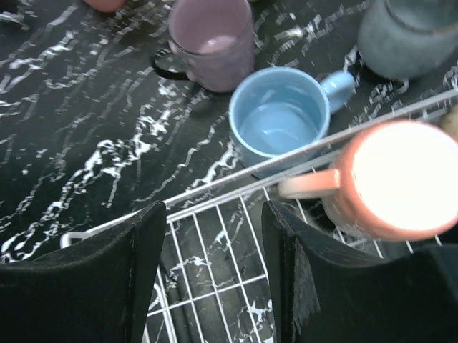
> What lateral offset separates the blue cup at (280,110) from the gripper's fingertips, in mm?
72 millimeters right
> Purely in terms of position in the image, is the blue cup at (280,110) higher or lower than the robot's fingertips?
higher
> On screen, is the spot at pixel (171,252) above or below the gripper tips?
below
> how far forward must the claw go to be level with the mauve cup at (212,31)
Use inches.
about 11 inches
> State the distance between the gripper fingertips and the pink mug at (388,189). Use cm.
about 12 centimeters
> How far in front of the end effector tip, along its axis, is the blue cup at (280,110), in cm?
about 19 centimeters
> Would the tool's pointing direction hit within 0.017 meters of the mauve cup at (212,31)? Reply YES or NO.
NO
